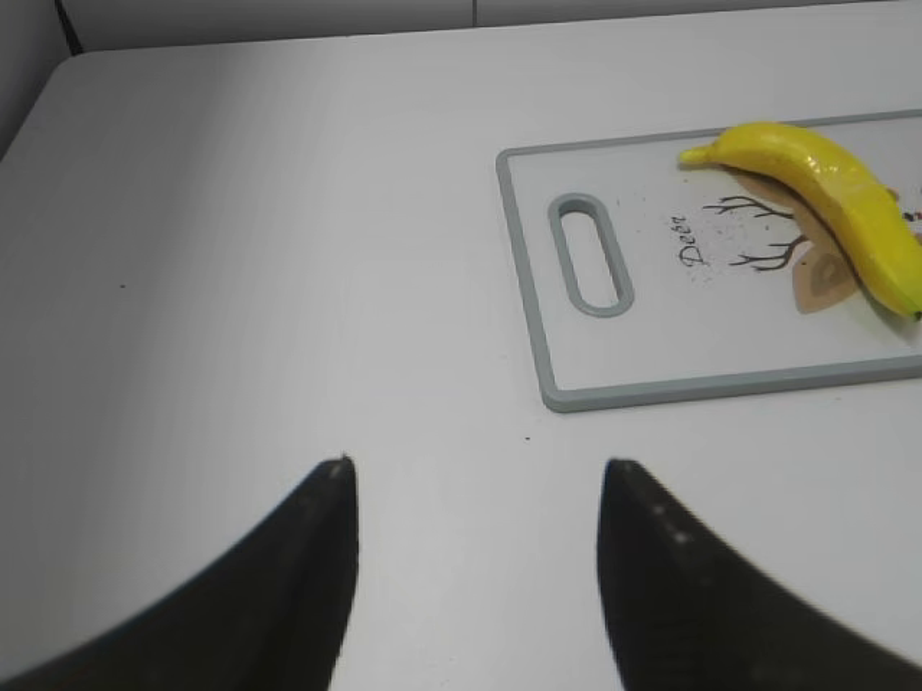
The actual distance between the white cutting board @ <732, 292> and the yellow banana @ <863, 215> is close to 8.9 cm.
